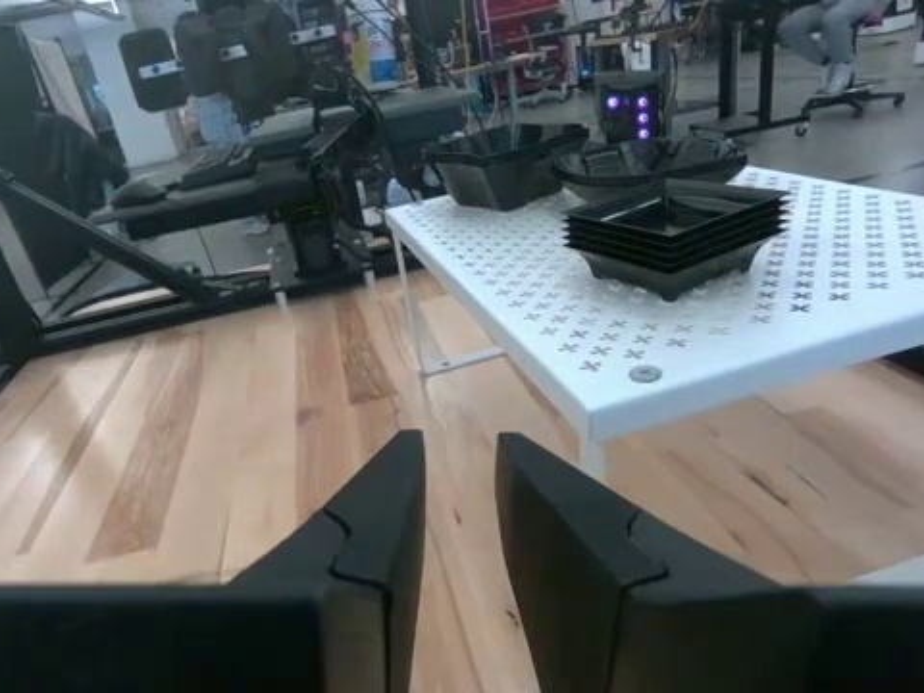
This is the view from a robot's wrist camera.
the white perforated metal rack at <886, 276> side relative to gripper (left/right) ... Right.
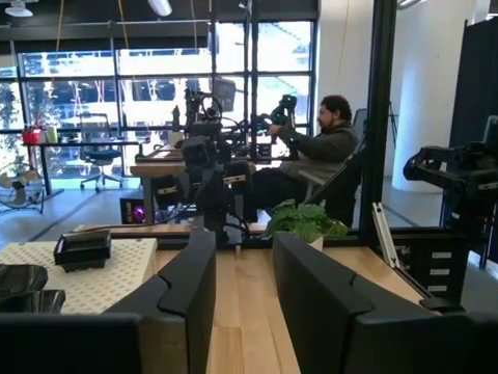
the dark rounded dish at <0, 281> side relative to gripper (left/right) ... Left.
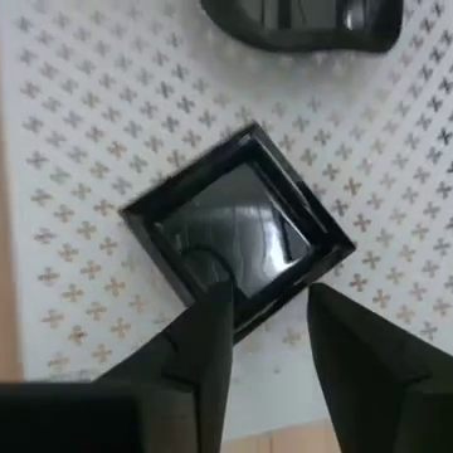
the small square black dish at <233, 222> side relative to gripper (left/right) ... Left.
